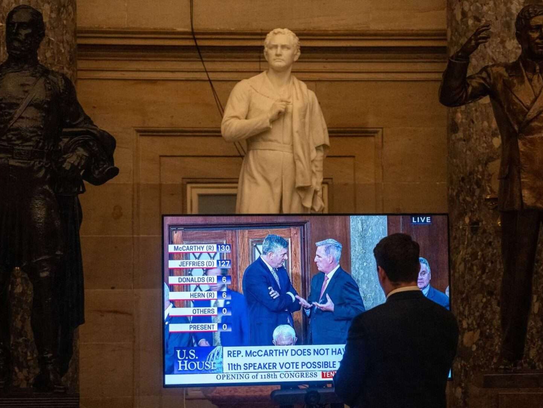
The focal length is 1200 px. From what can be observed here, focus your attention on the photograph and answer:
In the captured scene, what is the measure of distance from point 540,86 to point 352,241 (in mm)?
1933

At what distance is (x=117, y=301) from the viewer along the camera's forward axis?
9967 mm

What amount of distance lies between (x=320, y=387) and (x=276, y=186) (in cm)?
154

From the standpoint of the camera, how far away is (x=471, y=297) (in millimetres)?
8844

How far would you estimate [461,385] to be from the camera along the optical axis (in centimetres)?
903

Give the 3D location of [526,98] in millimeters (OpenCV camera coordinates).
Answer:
(1424, -588, 6657)

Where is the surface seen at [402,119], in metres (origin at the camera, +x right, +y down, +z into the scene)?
(1.12, -0.72, 10.20)

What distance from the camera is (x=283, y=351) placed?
790cm

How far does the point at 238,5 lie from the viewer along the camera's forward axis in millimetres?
10254

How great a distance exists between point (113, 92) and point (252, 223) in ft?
8.64

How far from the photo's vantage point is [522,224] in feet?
21.7

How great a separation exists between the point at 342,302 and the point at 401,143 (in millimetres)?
2541

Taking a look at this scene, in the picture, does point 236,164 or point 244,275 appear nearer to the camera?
point 244,275

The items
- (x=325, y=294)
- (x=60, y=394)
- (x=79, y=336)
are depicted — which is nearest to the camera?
(x=60, y=394)

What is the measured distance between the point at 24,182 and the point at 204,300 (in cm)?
210

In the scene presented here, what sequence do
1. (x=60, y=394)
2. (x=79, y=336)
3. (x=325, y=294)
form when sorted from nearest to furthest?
(x=60, y=394) < (x=325, y=294) < (x=79, y=336)

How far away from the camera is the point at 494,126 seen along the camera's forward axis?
29.5 feet

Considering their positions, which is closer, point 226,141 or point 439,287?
point 439,287

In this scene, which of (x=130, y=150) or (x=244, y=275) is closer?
(x=244, y=275)

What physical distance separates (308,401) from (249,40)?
361 cm

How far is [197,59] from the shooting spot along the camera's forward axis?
10.1 metres

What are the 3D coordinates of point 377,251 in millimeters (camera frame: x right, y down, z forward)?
(433, 195, 4886)

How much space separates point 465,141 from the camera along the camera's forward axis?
9087 mm
